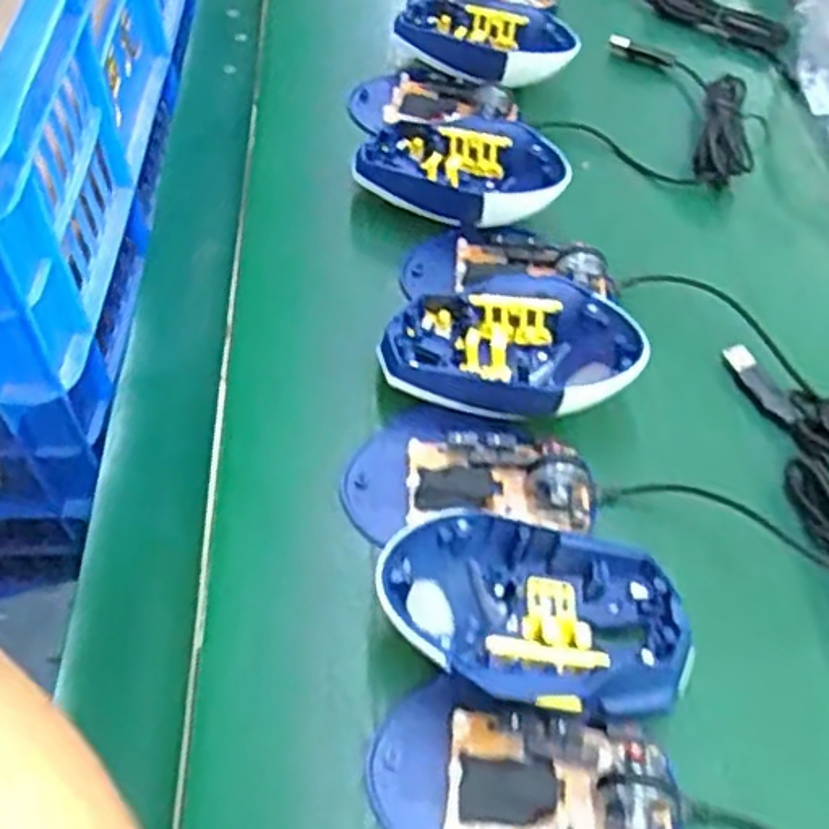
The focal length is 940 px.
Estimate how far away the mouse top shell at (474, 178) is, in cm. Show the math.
Endpoints: (352, 171), (571, 171)
Physical span ~ 12.6 cm
Apparent span = 571 - 352 = 219 px
Depth = focal length * physical span / apparent span = 940 * 12.6 / 219 = 54.1 cm
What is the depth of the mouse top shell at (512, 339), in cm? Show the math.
Endpoints: (377, 347), (649, 347)
Physical span ~ 13.1 cm
Apparent span = 649 - 377 = 272 px
Depth = focal length * physical span / apparent span = 940 * 13.1 / 272 = 45.3 cm
